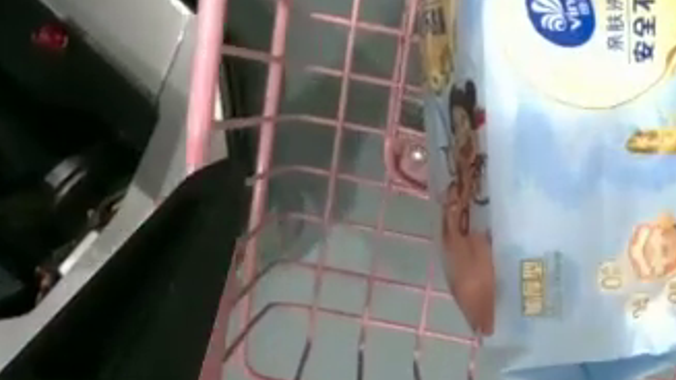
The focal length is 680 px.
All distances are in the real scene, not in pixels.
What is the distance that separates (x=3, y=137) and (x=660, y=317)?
2.498 ft

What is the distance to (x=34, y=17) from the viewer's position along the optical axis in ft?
2.470

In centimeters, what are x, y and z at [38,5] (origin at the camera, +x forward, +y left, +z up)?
(74.8, 29.9, 18.8)

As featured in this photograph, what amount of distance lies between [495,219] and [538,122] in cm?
3.2

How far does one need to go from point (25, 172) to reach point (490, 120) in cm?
72.1

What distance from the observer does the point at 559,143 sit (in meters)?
0.194

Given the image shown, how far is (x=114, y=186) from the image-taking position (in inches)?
31.49

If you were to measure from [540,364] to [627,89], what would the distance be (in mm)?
87

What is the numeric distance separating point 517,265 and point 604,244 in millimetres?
27

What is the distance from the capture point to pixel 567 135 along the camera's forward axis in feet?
0.634

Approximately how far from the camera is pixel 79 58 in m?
0.751

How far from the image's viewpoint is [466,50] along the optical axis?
202 millimetres

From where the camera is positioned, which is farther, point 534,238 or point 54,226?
point 54,226

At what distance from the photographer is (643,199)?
0.191 metres

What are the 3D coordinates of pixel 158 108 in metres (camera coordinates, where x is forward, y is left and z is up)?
(0.739, 0.181, 0.083)

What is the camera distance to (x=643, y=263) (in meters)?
0.194

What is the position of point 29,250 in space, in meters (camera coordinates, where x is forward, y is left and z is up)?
(0.906, 0.375, -0.077)

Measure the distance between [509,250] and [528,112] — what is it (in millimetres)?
42

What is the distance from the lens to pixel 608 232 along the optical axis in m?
0.194

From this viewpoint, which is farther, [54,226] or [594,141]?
[54,226]
